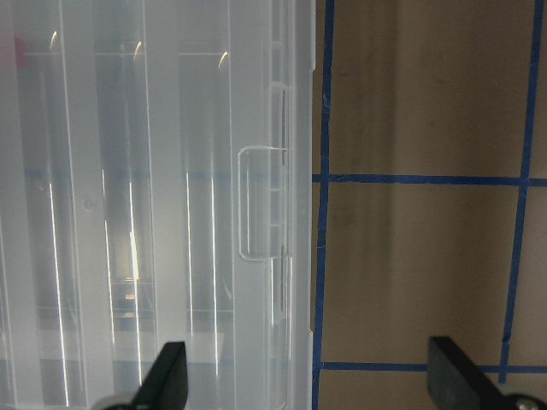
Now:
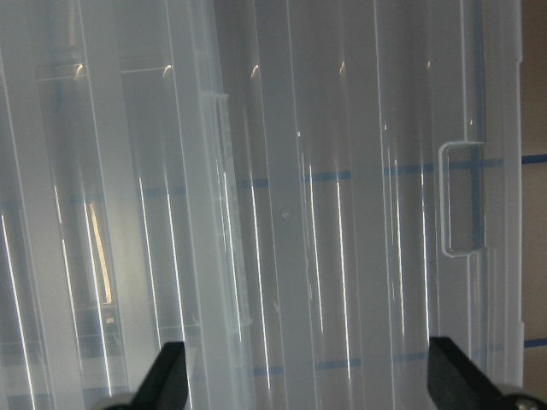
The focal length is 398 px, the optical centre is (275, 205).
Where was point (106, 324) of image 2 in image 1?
[140, 300]
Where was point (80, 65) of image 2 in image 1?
[139, 42]
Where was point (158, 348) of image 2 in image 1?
[188, 329]
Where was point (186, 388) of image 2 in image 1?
on the gripper
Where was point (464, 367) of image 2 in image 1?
on the gripper
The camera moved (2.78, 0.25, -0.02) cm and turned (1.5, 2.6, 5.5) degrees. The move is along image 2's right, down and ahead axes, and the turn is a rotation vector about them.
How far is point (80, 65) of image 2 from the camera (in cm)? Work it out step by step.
Match in image 1: (139, 42)
Lens distortion: small
With the camera's turn undone = (139, 42) rotated by (-1.5, -2.6, -5.5) degrees = (105, 66)
Disparity in x = 105 - 80 = 25 px
Pixels from centre = 105 - 275 = -170 px
Depth = (focal length × move right - pixels from centre × move ahead) / disparity = (398 × 2.78 - (-170) × (-0.02)) / 25 = (1106.44 - 3.4) / 25 = 1103.04 / 25 = 44.1 cm
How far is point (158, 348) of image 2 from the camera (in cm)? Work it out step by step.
Match in image 1: (188, 329)
Lens distortion: small
With the camera's turn undone = (188, 329) rotated by (-1.5, -2.6, -5.5) degrees = (181, 351)
Disparity in x = 181 - 158 = 23 px
Pixels from centre = 181 - 275 = -94 px
Depth = (focal length × move right - pixels from centre × move ahead) / disparity = (398 × 2.78 - (-94) × (-0.02)) / 23 = (1106.44 - 1.88) / 23 = 1104.56 / 23 = 48.0 cm
